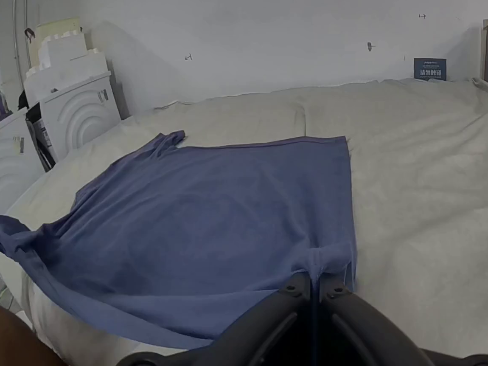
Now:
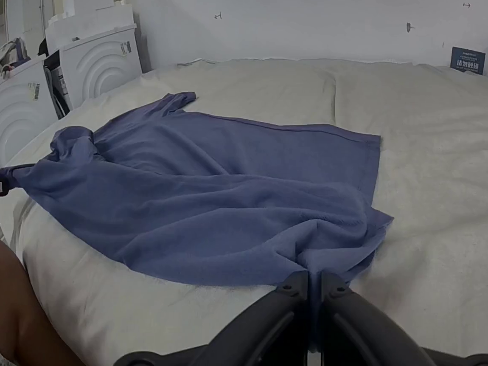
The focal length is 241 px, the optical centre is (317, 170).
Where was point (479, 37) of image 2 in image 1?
[438, 44]
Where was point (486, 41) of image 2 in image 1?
[445, 47]
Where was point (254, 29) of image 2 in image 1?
[224, 67]
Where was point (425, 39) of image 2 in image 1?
[387, 55]
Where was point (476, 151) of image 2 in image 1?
[440, 158]
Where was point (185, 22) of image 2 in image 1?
[157, 66]
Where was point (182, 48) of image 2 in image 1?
[157, 92]
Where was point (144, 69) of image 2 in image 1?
[123, 116]
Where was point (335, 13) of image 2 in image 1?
[298, 42]
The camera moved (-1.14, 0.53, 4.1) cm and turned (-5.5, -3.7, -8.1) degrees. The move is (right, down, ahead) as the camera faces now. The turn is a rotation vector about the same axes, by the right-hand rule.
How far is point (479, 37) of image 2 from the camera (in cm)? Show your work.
Match in image 1: (438, 44)
Lens distortion: too large to triangulate
Estimated depth ~ 85.1 cm
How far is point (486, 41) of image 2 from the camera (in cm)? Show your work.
Match in image 1: (445, 47)
Lens distortion: too large to triangulate
Estimated depth ~ 85.0 cm
